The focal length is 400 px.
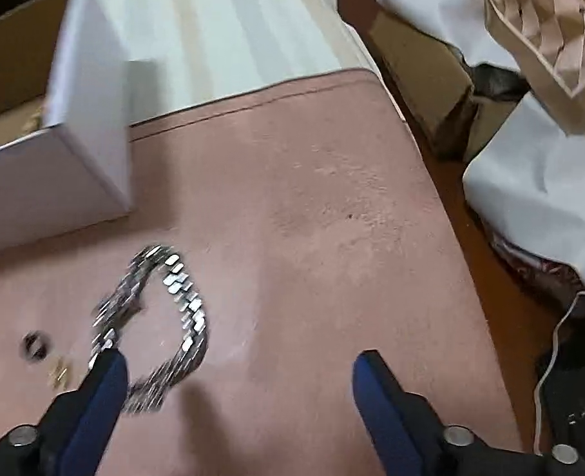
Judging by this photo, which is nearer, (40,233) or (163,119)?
(40,233)

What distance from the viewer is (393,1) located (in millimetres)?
590

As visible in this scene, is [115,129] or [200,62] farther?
[200,62]

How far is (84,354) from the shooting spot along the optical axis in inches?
5.92

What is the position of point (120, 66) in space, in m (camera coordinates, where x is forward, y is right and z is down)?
(0.200, -0.096, -0.101)

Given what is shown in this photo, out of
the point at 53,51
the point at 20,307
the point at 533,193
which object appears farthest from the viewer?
the point at 533,193

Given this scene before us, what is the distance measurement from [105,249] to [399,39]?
650 mm

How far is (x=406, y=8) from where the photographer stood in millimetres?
573

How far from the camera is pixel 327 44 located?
0.217 metres

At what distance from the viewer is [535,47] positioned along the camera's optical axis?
0.489 m

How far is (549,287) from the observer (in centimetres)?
50.5

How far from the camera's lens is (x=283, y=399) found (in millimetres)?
143

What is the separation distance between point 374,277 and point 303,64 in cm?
12.6

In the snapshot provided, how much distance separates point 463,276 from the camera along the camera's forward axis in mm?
161

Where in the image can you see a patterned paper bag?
[558, 2]

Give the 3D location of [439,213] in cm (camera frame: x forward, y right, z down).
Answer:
(17.2, 6.7, -1.1)

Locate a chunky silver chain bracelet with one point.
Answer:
(172, 324)

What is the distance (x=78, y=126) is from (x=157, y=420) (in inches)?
4.66

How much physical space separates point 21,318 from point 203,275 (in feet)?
0.314
